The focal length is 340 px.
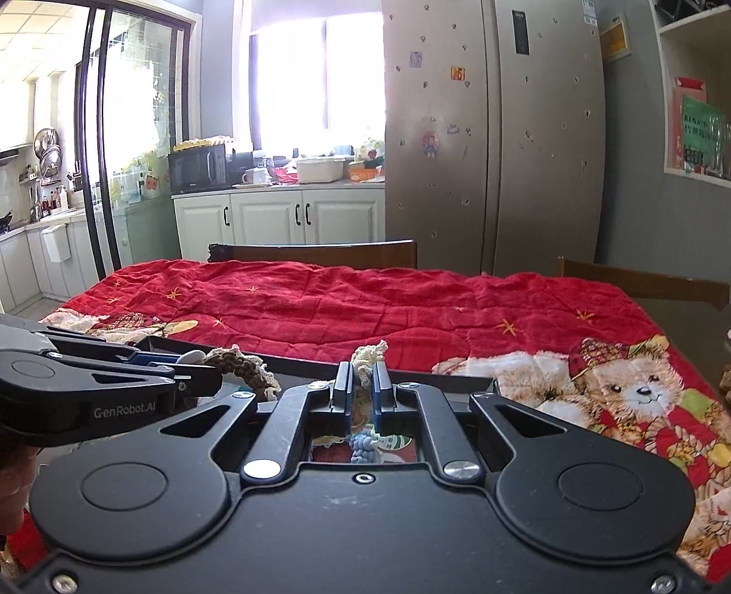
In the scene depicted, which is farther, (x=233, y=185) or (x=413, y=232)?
(x=233, y=185)

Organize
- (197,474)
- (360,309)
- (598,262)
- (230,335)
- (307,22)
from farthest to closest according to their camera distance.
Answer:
(307,22) → (598,262) → (360,309) → (230,335) → (197,474)

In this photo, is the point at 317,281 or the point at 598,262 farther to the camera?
the point at 598,262

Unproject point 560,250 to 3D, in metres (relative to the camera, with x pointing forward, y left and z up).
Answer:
(1.206, -0.796, 0.152)

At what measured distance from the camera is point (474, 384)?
23.1cm

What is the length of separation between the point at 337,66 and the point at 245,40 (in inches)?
28.36

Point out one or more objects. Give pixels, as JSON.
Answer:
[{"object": "cream crocheted ring", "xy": [368, 357]}, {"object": "brown ring", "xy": [242, 366]}]

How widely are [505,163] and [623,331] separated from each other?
0.991 meters

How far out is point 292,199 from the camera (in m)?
1.717

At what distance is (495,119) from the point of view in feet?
3.558

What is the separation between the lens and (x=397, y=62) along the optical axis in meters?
1.064

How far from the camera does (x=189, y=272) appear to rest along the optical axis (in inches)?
20.60

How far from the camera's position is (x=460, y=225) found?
4.136 ft

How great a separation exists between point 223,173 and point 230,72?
79.9 cm

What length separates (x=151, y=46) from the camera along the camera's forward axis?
1.496 m

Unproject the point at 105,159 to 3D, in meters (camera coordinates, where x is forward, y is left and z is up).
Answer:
(1.352, 1.392, 0.695)

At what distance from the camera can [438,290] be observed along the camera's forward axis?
455mm

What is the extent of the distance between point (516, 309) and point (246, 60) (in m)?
2.375
